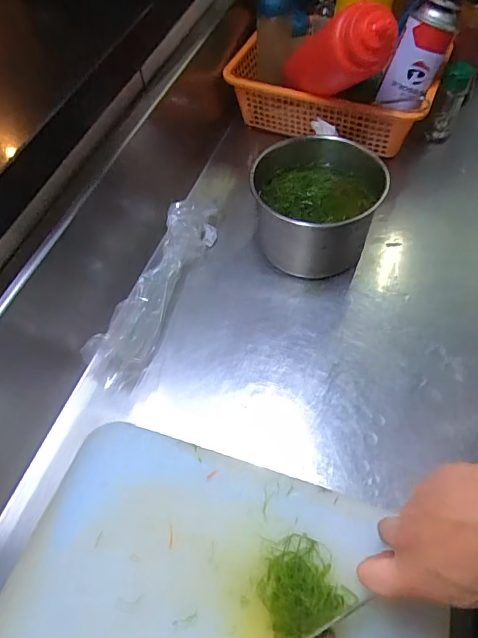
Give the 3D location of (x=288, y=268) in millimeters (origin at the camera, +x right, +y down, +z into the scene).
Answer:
(62, -63, 567)

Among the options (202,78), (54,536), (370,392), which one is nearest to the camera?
(54,536)

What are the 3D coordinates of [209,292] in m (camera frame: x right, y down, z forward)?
(-0.037, -0.033, 0.571)

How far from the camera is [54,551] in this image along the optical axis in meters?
0.392

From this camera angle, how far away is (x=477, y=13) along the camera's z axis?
24.43 inches

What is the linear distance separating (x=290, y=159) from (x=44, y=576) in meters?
0.515

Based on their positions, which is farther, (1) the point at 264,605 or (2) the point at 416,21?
(2) the point at 416,21

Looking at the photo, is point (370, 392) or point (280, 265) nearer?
point (370, 392)

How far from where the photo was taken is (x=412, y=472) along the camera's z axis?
0.434 m

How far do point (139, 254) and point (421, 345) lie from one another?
1.196 ft

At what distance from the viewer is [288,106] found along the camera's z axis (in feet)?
2.162

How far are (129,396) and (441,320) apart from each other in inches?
14.60

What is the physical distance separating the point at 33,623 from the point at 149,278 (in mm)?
346

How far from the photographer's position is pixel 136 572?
37.2 centimetres

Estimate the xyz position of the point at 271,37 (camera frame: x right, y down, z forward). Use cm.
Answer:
(4.7, -40.7, 65.2)

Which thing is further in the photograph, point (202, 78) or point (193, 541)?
point (202, 78)

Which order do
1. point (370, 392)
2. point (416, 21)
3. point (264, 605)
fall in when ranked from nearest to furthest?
point (264, 605), point (370, 392), point (416, 21)

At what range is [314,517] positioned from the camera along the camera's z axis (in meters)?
0.390

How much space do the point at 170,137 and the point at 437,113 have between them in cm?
41.3

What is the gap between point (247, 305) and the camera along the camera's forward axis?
56.1 centimetres

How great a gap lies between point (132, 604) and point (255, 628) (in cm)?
10.0

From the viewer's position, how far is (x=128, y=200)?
0.593 metres

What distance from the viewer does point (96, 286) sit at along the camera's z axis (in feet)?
1.828
